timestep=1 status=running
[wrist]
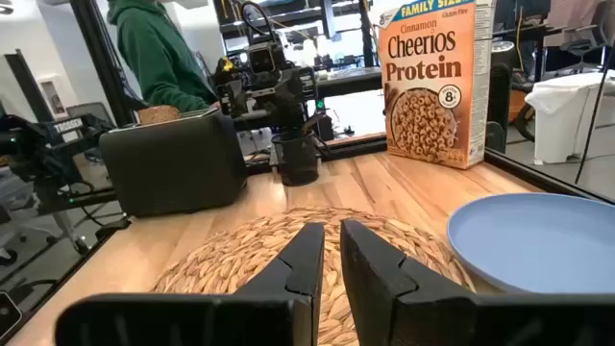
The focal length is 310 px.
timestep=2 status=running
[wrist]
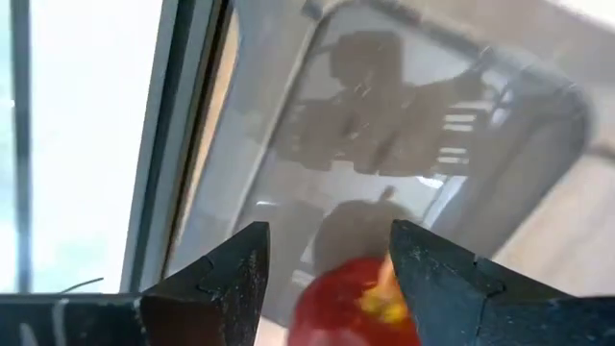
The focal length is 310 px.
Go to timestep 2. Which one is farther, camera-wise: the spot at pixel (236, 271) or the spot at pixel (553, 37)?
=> spot at pixel (553, 37)
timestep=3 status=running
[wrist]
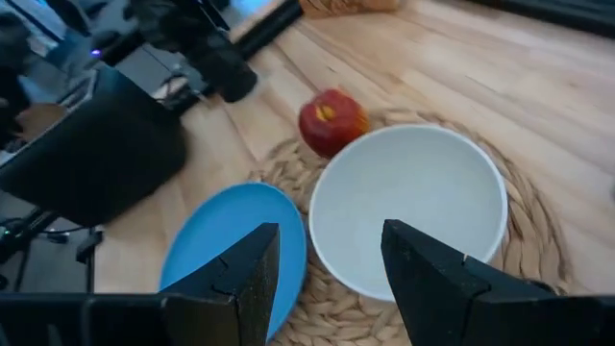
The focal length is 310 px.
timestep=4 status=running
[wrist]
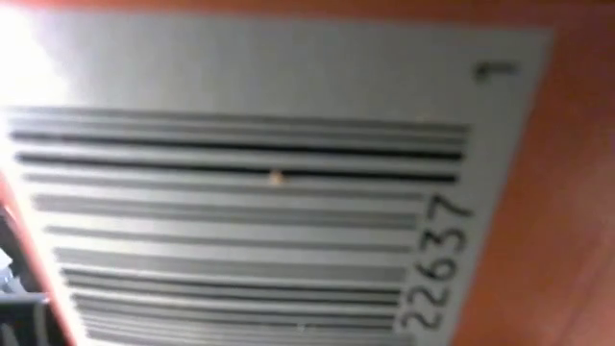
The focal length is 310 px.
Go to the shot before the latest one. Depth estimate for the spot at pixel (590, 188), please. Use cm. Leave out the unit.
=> 26.1
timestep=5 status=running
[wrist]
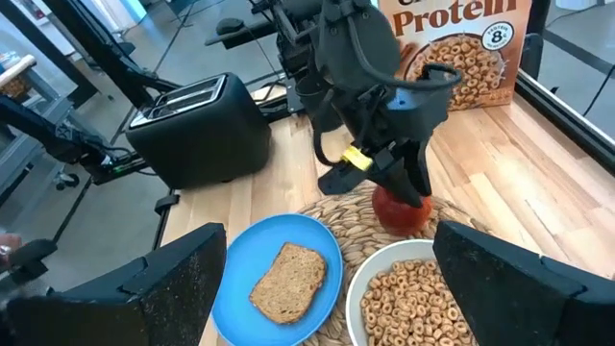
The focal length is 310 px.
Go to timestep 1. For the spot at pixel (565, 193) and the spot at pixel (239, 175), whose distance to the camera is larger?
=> spot at pixel (239, 175)
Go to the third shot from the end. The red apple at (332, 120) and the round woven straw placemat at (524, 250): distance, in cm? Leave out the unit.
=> 20.4
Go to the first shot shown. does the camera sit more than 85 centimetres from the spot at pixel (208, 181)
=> nope
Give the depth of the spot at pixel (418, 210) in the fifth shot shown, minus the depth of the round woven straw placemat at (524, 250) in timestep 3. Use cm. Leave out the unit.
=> 12.8
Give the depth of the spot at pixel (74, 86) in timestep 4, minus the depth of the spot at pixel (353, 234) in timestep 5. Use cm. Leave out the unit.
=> -44.9
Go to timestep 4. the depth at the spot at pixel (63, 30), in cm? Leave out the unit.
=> 1.6
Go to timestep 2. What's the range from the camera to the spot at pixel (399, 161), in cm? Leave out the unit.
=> 14.6
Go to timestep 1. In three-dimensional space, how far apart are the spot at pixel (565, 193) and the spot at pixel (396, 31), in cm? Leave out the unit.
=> 39.6
